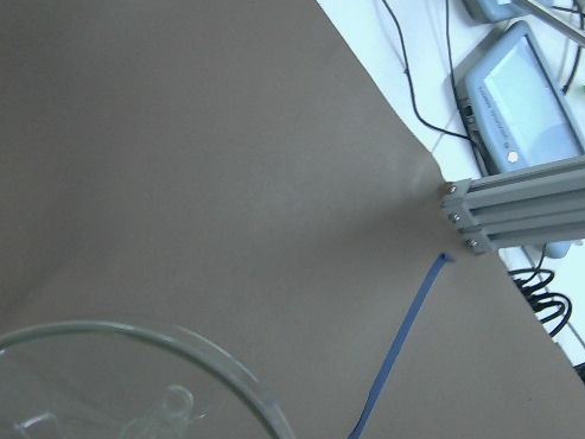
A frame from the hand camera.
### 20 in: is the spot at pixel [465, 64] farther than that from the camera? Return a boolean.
true

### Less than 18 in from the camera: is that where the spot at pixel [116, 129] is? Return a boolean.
true

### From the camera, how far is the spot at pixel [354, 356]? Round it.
approx. 16 in

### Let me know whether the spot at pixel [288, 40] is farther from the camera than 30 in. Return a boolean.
false

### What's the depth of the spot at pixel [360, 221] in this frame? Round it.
approx. 17 in

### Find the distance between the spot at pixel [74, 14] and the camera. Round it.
approx. 12 in

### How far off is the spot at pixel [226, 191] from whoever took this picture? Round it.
approx. 14 in

